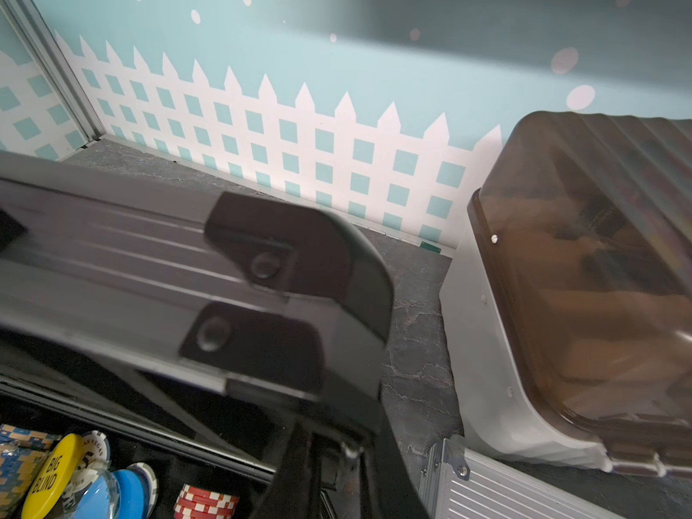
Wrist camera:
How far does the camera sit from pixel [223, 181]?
That's 19.3 inches.
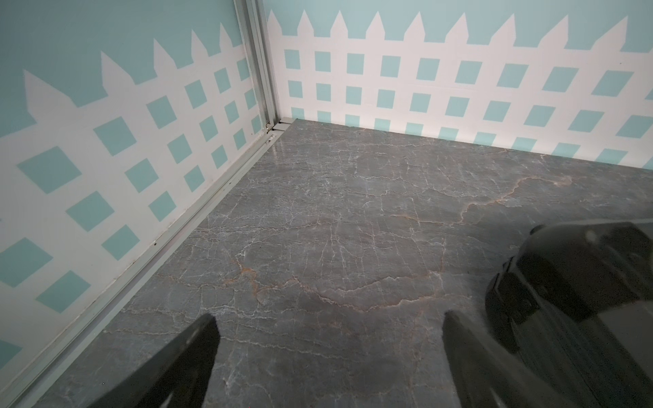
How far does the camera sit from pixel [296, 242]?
That's 9.6 inches.
